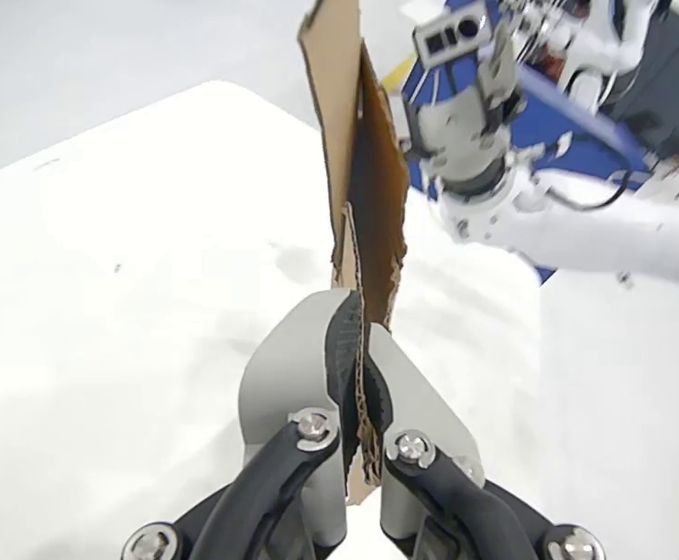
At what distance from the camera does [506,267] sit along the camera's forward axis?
26.50 inches

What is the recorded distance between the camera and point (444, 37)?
37.3cm

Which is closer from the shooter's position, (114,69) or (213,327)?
(213,327)

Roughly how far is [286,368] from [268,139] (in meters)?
0.587

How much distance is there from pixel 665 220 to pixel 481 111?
0.239 m

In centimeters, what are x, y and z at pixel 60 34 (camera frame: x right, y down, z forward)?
(-119.5, -105.5, 198.8)

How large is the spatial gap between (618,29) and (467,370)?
218.2 cm

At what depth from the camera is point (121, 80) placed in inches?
76.17

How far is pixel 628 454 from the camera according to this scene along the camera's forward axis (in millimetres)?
1708

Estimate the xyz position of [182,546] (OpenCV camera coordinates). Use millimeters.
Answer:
(-27, 46, 71)

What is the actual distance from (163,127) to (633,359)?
8.406ft

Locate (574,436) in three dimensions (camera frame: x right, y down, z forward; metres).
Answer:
(0.954, 0.632, 1.664)

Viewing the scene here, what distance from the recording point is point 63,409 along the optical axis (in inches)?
11.33

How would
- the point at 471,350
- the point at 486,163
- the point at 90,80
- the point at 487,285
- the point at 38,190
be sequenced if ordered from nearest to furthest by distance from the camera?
1. the point at 486,163
2. the point at 38,190
3. the point at 471,350
4. the point at 487,285
5. the point at 90,80

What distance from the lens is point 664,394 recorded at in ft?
6.997

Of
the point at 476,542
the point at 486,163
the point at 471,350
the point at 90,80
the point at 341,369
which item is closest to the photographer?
the point at 476,542

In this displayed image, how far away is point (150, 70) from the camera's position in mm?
2096

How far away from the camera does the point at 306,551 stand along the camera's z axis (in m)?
0.085

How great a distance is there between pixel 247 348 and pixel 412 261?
278 millimetres

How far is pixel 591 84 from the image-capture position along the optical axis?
2.113 metres

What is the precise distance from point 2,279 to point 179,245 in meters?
0.145

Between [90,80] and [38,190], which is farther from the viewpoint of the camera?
[90,80]
